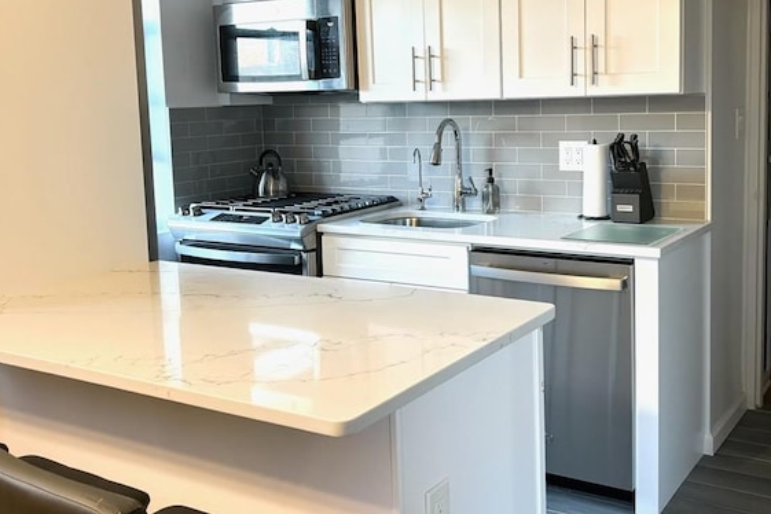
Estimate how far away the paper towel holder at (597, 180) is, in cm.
341.4
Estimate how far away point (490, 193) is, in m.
3.83
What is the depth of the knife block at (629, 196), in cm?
331.5
